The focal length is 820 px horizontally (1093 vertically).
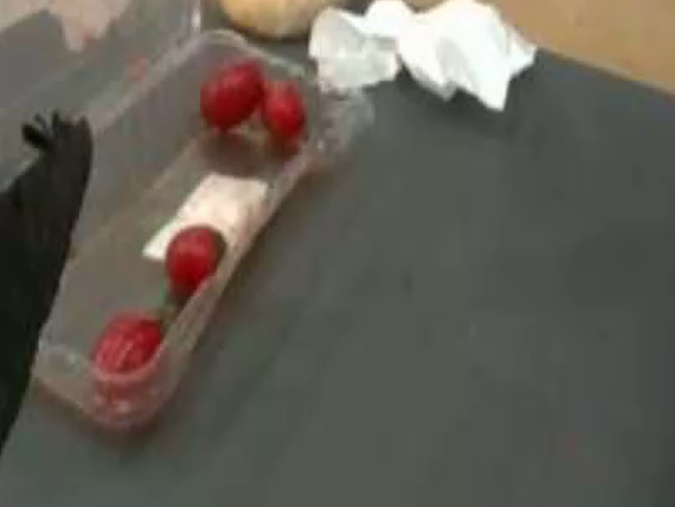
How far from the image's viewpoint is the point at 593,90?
490 millimetres

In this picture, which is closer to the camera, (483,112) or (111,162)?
(111,162)

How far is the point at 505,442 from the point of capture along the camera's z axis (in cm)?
30.1

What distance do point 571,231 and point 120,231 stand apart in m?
0.207

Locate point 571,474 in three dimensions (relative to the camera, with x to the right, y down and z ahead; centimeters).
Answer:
(8.3, 5.8, 29.4)

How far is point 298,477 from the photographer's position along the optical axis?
283mm

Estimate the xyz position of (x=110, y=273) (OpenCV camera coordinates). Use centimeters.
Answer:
(-9.2, 0.5, 33.9)

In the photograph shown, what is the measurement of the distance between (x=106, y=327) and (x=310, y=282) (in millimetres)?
89

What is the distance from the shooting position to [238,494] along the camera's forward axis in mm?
277

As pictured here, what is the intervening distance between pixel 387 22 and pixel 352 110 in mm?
92

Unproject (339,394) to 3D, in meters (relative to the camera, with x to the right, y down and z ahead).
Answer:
(0.001, 0.038, 0.309)

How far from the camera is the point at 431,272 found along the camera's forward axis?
0.361 meters

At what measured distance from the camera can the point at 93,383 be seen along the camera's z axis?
0.878 ft

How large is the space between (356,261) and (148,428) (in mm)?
111

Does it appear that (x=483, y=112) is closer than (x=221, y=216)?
No

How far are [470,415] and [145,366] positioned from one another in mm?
119

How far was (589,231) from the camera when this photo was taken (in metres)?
0.390

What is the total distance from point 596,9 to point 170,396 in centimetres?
42.5

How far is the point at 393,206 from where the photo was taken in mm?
392

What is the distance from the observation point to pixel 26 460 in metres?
0.277
